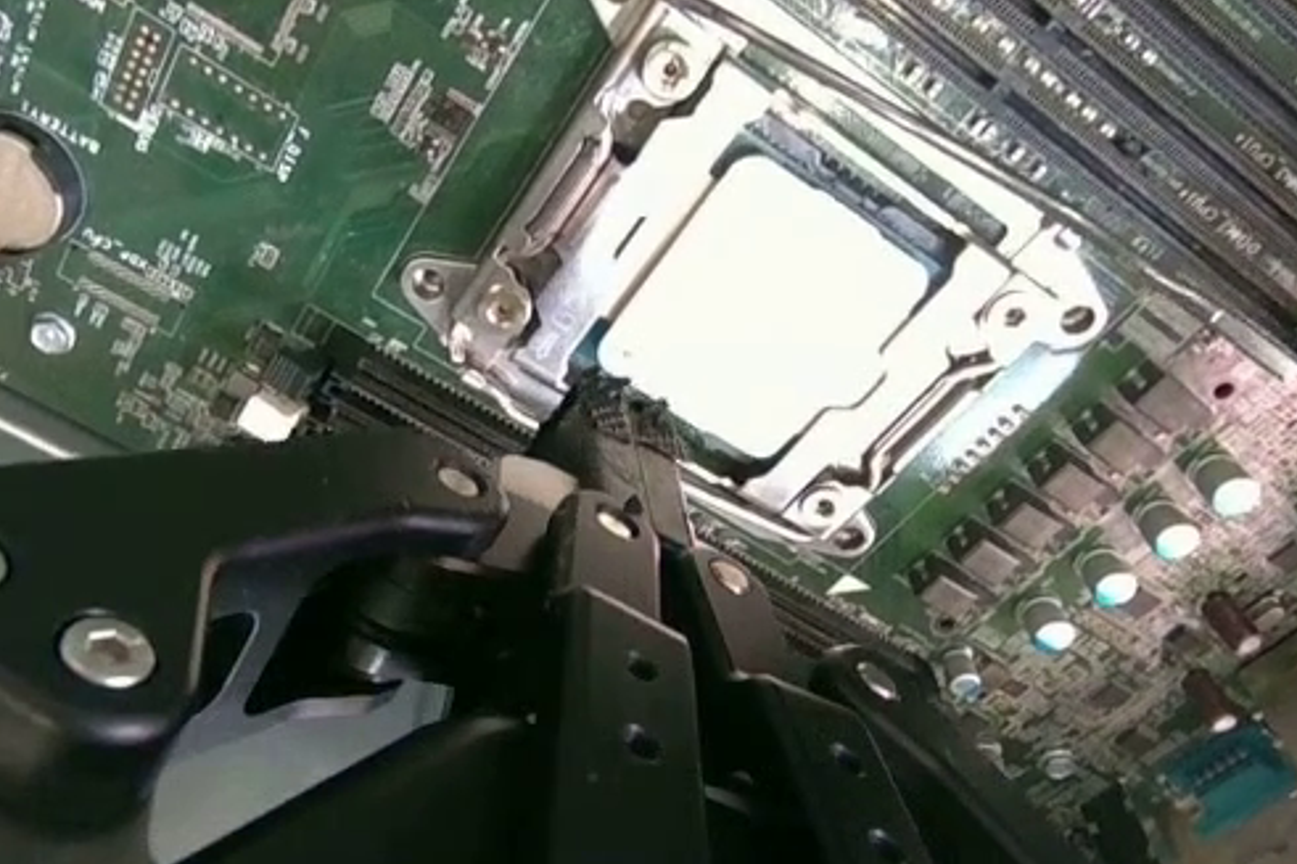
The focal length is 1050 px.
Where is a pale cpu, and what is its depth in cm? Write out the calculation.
Location: (764, 302)
Opposite edges: (690, 425), (846, 208)
Size in the image = √((846 - 690)² + (425 - 208)²) = 267 px
True size ≈ 4.3 cm
Distance from the camera = focal length · true size / size in the image = 1050 · 4.3 / 267 = 16.9 cm
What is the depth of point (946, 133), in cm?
15.8
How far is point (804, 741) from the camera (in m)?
0.09
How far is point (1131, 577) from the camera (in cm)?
19.6
